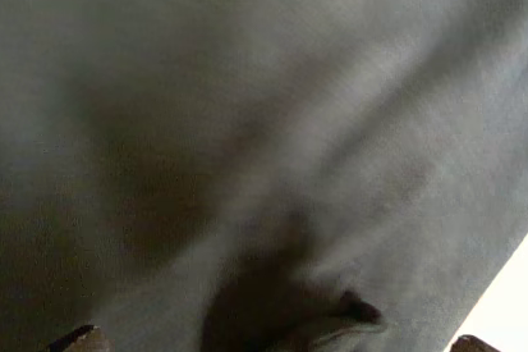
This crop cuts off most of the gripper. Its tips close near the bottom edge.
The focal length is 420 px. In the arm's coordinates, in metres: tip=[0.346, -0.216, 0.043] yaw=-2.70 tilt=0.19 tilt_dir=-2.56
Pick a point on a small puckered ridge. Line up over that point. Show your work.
Small puckered ridge: at (311, 342)
Where the gripper would land: (251, 243)
Gap right in the picture ≈ 0.022 m
Gap up in the picture ≈ -0.044 m
Picture right, in the arm's axes = (cos(yaw), sin(yaw)) = (cos(-2.70), sin(-2.70)) = (-0.904, -0.427)
Picture up, in the arm's axes = (-sin(yaw), cos(yaw)) = (0.427, -0.904)
Move = gap right * picture right + gap up * picture up = 0.022 * (-0.904, -0.427) + (-0.044) * (0.427, -0.904) = (-0.039, 0.030) m
Target = tip + move = (0.346, -0.216) + (-0.039, 0.030) = (0.307, -0.186) m
Distance to move = sqrt((-0.039)^2 + 0.030^2) = 0.049 m
Lined up to begin with (within 0.02 m)? 0.049 >= 0.02, so no
